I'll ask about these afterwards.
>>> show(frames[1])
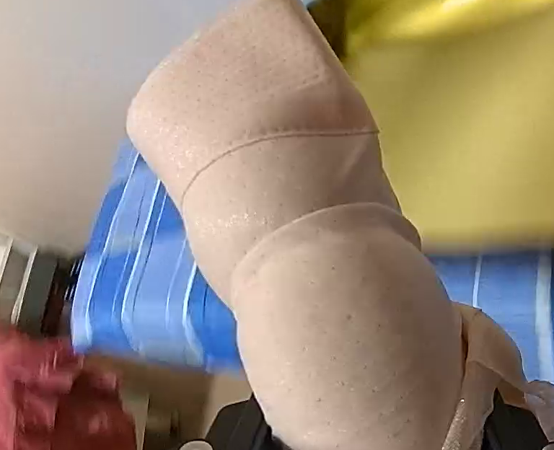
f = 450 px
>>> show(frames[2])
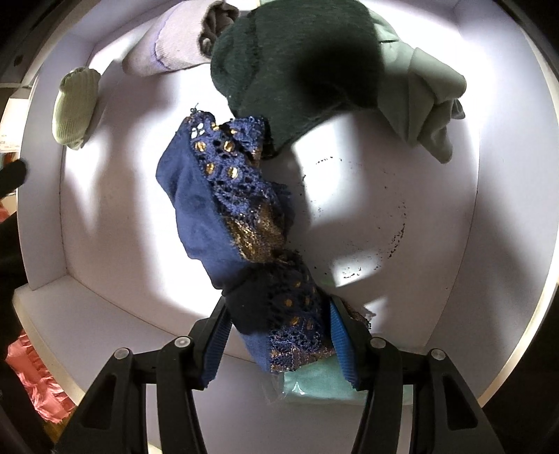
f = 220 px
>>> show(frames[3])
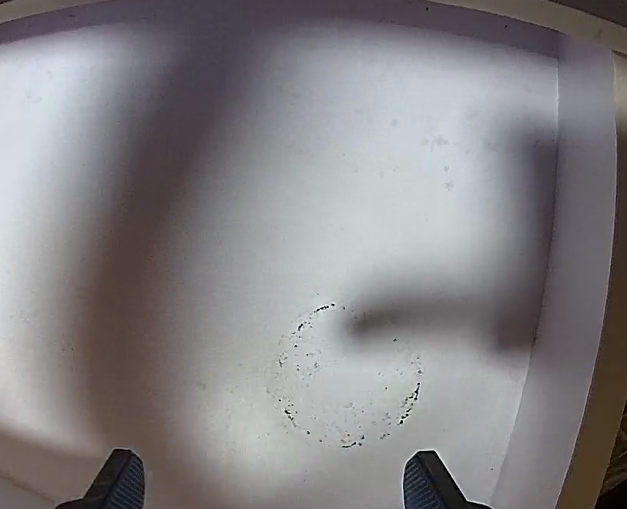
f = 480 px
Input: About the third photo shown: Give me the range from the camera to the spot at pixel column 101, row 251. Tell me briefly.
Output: Around 9.1 inches.
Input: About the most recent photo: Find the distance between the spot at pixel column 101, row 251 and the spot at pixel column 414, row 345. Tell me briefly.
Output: Just about 6.4 inches.
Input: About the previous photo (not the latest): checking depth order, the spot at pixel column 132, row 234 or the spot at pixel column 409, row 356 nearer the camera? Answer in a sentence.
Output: I'd say the spot at pixel column 409, row 356.
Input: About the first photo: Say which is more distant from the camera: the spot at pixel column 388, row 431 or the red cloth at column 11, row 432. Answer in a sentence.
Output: I'd go with the red cloth at column 11, row 432.
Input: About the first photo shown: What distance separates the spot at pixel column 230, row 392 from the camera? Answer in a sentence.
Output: I'd say 38.0 inches.
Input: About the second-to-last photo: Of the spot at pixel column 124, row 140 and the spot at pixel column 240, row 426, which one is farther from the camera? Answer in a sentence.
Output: The spot at pixel column 124, row 140 lies farther out.
